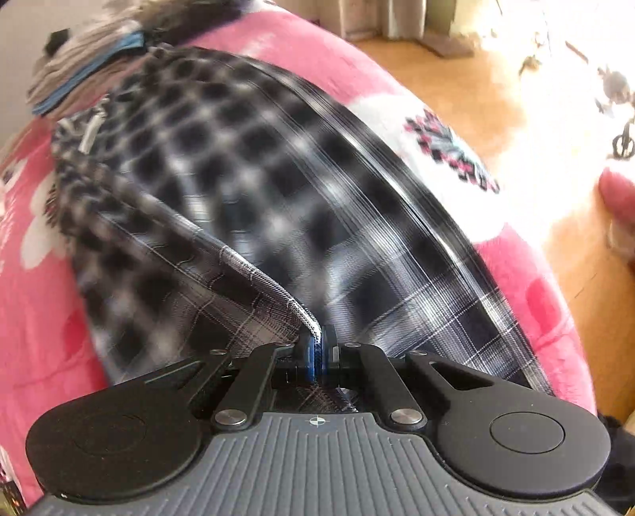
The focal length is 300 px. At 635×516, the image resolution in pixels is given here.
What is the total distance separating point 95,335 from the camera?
0.209 meters

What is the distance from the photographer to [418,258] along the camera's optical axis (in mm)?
206

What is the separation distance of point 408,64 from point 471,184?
123.2cm

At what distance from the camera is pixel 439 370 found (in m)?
0.083

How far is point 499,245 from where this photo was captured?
215 mm

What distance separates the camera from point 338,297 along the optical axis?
202 mm

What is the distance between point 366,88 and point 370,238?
0.642 feet

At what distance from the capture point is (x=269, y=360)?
90mm

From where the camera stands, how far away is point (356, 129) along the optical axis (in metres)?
0.258

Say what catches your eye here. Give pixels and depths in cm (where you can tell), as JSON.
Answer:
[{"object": "pink bed", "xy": [40, 318]}, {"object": "plaid trousers", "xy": [286, 191], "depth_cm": 24.0}]

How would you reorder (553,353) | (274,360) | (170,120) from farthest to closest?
(170,120)
(553,353)
(274,360)

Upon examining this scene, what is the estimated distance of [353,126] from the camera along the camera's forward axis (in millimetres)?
260

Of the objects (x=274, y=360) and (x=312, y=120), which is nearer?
(x=274, y=360)

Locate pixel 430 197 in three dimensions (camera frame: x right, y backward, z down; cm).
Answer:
(9.1, -22.7, -5.2)

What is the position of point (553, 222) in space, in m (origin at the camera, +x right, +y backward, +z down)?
(0.775, -0.753, -0.131)

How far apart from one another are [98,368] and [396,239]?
0.285 metres

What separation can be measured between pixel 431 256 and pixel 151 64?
0.482 meters

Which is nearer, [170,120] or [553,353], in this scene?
[553,353]
